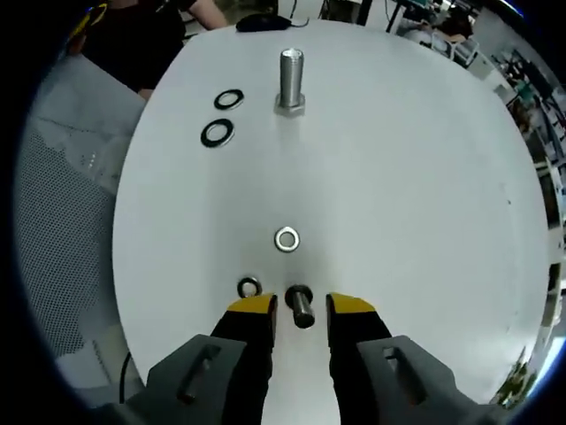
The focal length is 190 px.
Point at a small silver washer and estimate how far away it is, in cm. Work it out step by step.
Position in the image: (286, 230)
Opposite edges: (274, 239), (299, 239)
Apparent size = 299 - 274 = 25 px
Physical size ~ 1.9 cm
Distance = focal length * physical size / apparent size = 190 * 1.9 / 25 = 14.4 cm
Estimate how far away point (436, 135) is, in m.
0.176
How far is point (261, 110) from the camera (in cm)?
17.1
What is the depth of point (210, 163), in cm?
15.5
